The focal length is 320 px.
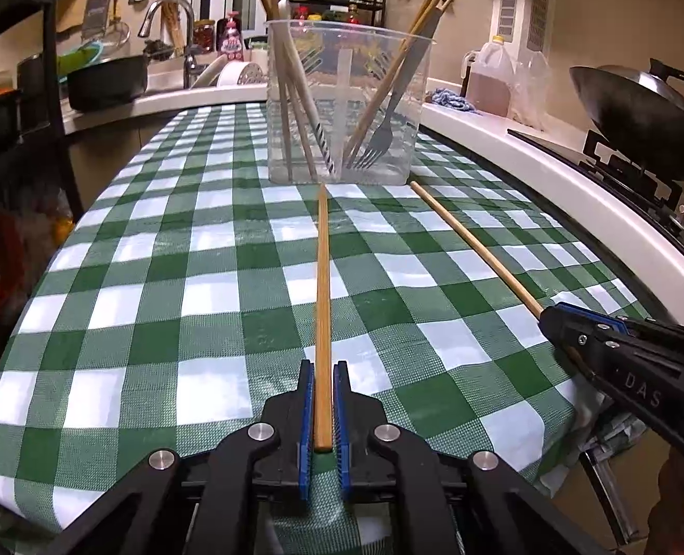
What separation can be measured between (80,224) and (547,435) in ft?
1.161

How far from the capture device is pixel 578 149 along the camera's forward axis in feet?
2.207

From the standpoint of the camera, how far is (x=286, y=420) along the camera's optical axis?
86mm

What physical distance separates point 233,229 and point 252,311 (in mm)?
84

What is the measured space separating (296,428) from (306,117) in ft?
0.838

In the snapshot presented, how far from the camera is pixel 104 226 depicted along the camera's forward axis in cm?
20.6

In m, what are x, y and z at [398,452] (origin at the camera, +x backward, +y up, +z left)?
(-0.070, -0.043, -0.015)

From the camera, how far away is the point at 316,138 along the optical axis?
0.889ft

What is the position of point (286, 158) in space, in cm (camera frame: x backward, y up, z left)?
(-27.5, 11.0, 5.0)

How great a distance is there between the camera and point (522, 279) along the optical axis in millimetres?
204

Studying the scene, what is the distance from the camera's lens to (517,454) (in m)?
0.102

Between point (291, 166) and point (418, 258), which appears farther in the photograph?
point (291, 166)

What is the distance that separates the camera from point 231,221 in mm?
222

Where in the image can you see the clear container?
(350, 103)

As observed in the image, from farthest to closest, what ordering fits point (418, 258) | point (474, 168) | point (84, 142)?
point (84, 142) > point (474, 168) > point (418, 258)

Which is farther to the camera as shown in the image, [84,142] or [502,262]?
[84,142]

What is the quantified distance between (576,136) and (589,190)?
69.8cm

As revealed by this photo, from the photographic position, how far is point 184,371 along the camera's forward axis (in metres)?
0.122
